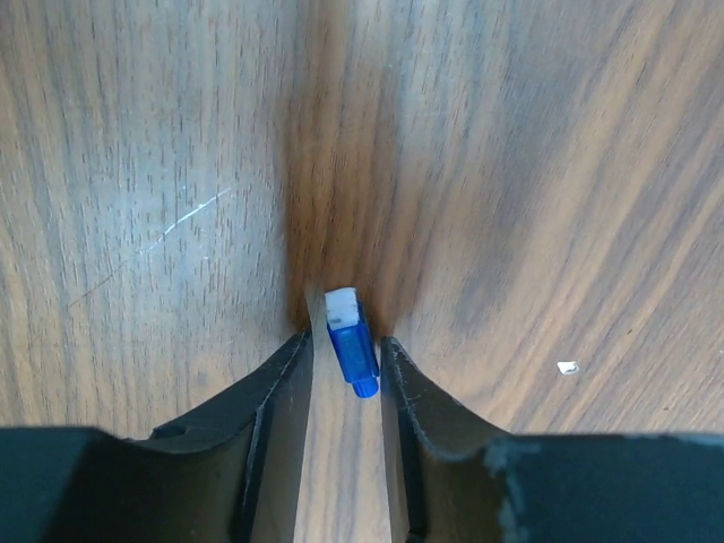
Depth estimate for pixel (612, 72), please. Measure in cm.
It's 11.8 cm away.
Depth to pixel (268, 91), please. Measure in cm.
That's 11.2 cm.
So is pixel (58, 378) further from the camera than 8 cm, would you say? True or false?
true
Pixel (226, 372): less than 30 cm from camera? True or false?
true
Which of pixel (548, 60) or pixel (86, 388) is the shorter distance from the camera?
That's pixel (548, 60).
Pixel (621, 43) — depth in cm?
About 11.5 cm from the camera.
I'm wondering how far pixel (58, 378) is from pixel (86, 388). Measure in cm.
Just about 0.9 cm.
